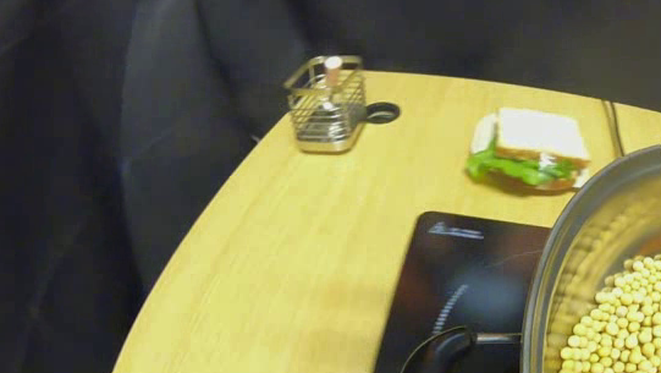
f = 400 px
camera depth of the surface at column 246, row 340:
32 cm
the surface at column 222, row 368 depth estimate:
30 cm
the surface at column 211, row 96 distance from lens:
83 cm
